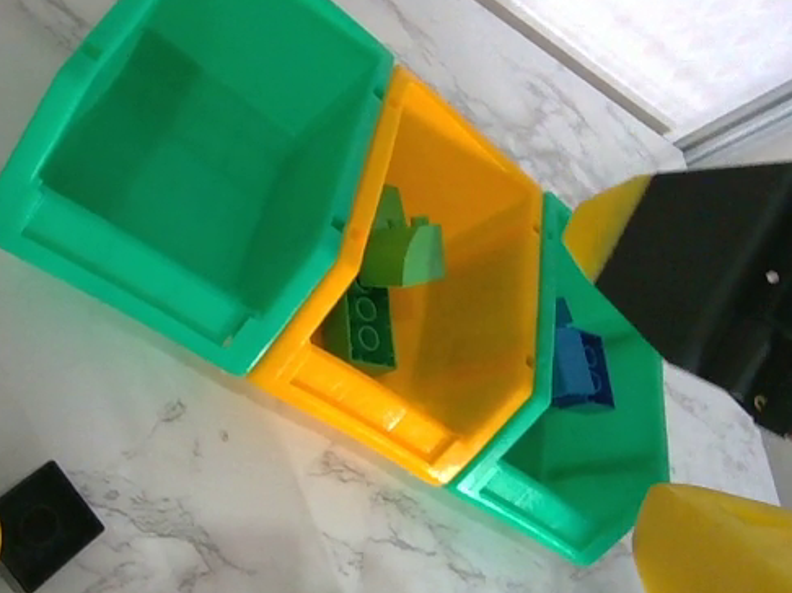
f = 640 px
<question>Could you work out how far sideways the hand needs to shift to line up with the yellow-orange bin at (396,414) in cm? Tell me briefly.</question>
<answer>Around 3.7 centimeters right.</answer>
<question>Determine the axial distance between the fingertips and the yellow-orange bin at (396,414). Measure in cm. Answer in a sentence.</question>
<answer>I'd say 16.9 centimeters.</answer>
<question>Give me the fingertip distance to the green bin at (183,171). Measure in cm. Tell me briefly.</question>
<answer>About 25.8 centimeters from the green bin at (183,171).</answer>
<question>Sideways, where's the green lego at (356,333) compared to the fingertips in cm? Tell me briefly.</question>
<answer>Maybe 1.9 centimeters right.</answer>
<question>please estimate depth for the green lego at (356,333)
Measure in cm. Tell me briefly.</question>
<answer>Approximately 32.6 centimeters.</answer>
